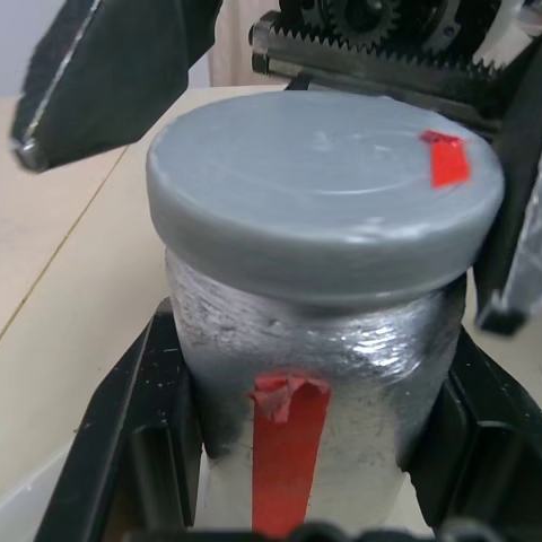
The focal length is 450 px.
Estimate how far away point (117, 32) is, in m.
0.07
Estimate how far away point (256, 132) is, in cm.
6.2
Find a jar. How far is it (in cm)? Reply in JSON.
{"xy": [312, 424], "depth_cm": 5.9}
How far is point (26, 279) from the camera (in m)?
0.33
